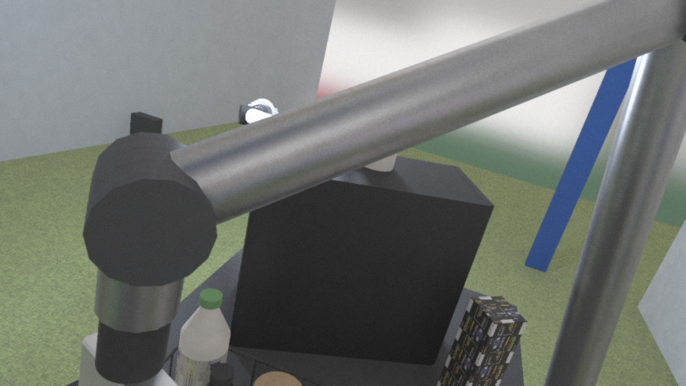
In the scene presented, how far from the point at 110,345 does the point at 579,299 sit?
0.415 meters

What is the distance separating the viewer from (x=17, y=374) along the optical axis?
1604mm

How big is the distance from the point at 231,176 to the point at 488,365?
0.682 meters

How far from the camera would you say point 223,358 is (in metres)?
0.673

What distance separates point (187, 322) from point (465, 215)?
0.465 m

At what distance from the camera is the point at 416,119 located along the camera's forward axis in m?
0.283

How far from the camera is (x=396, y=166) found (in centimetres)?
89.1

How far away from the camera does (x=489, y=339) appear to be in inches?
30.13

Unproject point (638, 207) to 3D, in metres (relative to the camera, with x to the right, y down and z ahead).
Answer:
(0.251, 0.013, 0.409)

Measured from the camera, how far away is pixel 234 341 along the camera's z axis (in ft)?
2.826

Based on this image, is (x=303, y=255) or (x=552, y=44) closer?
(x=552, y=44)

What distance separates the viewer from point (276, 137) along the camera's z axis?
10.40 inches

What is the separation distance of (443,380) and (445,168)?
393 millimetres

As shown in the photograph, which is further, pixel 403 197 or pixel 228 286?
pixel 228 286

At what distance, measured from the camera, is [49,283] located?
2.042 meters

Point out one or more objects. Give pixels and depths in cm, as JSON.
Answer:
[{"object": "bottle", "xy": [202, 341], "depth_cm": 64.3}]

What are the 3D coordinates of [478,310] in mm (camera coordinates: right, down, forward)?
(221, 193, 790)
